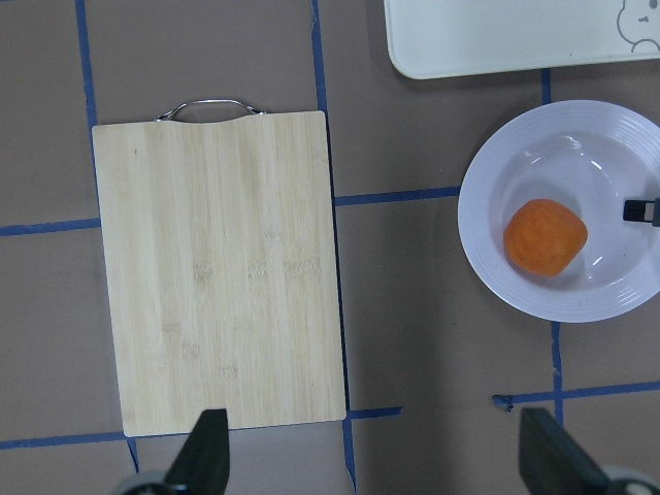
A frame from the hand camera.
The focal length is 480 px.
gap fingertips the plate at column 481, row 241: 37 centimeters.
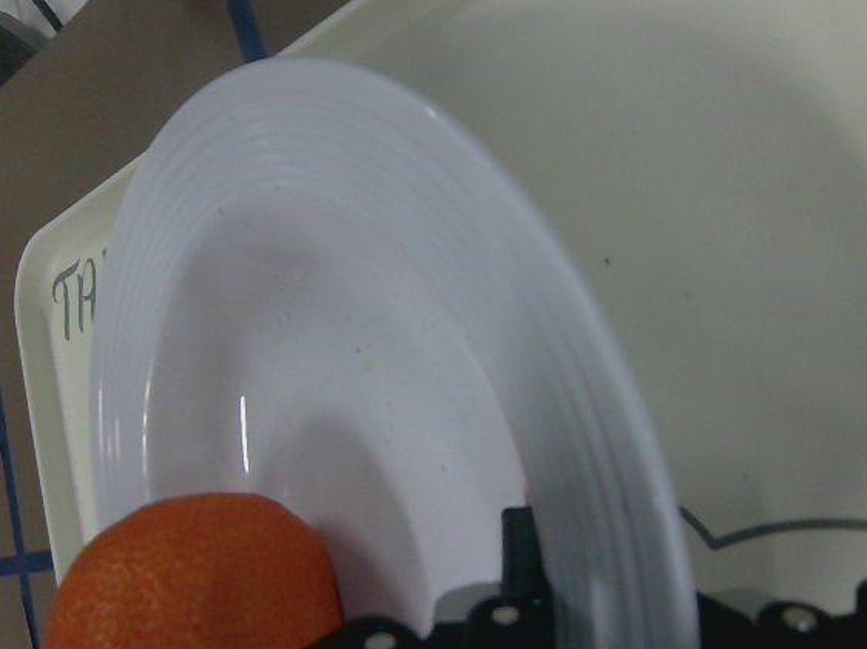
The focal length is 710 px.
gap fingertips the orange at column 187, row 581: 8 centimeters.
